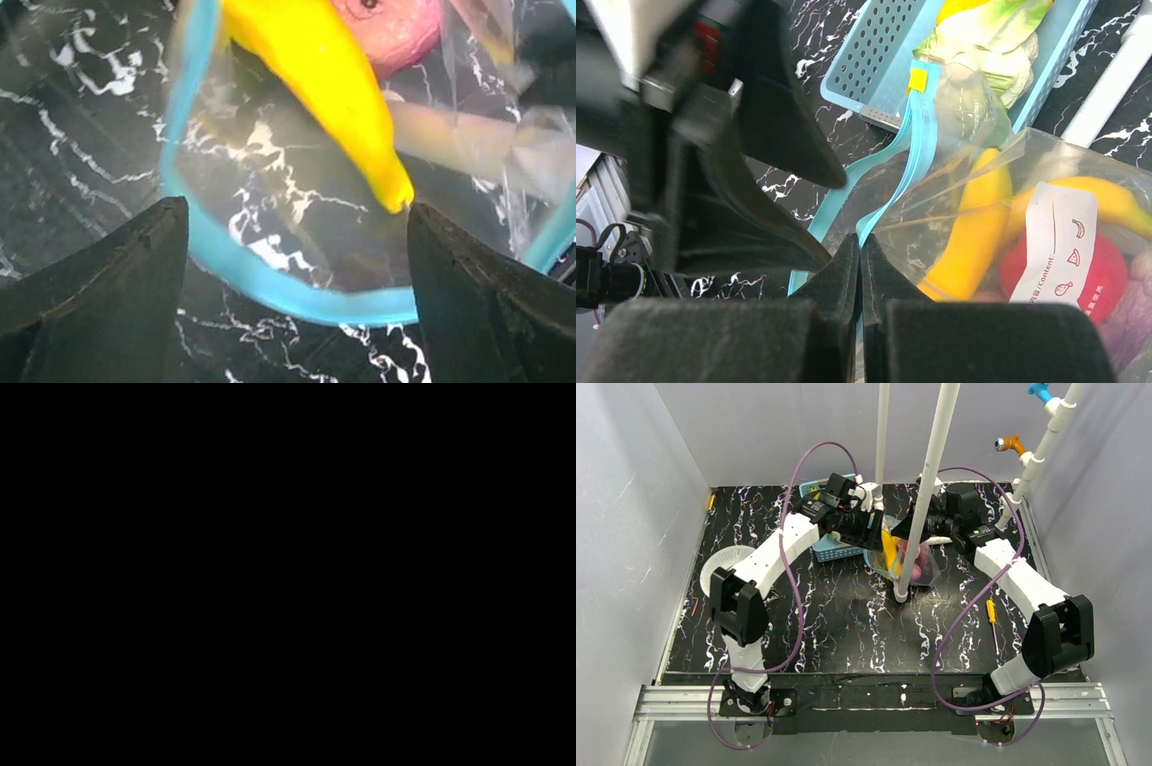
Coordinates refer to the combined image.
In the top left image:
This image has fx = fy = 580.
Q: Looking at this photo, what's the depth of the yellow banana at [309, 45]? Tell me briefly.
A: 22.7 cm from the camera.
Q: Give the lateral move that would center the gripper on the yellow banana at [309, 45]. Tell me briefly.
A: Something like 0.5 cm right.
